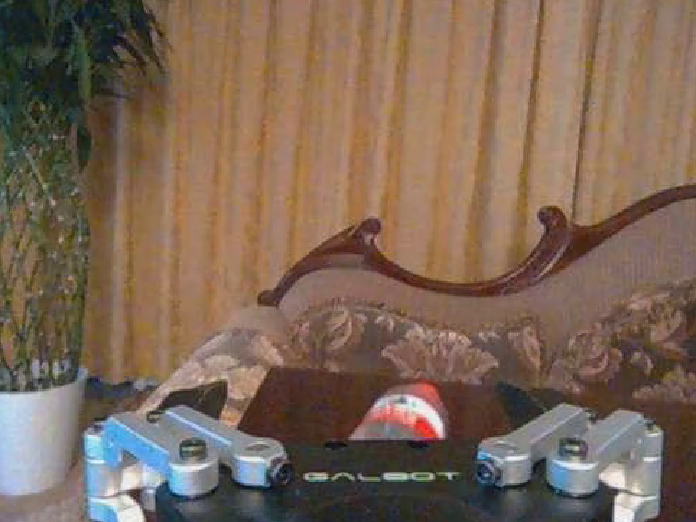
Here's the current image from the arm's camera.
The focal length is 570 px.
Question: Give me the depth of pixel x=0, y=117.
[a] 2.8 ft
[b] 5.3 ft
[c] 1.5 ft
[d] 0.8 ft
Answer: b

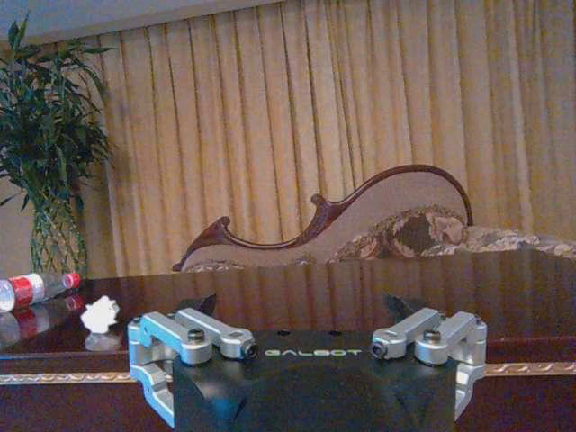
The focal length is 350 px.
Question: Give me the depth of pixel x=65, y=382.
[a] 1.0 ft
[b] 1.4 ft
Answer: b

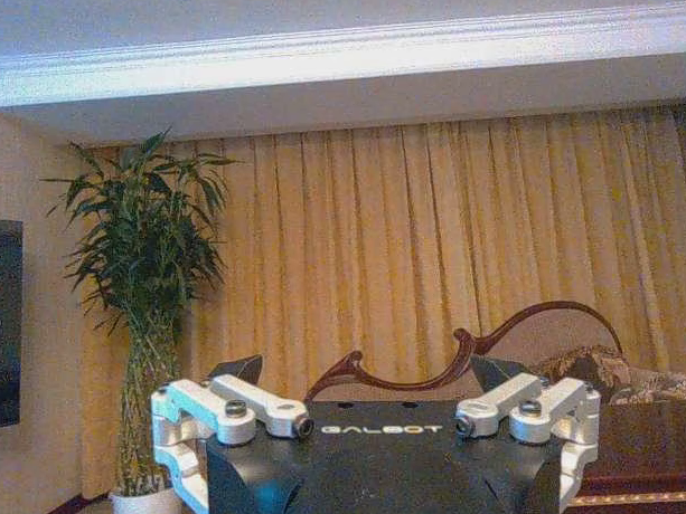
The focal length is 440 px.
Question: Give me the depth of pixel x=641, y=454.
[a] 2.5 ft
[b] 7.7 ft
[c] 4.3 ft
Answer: a

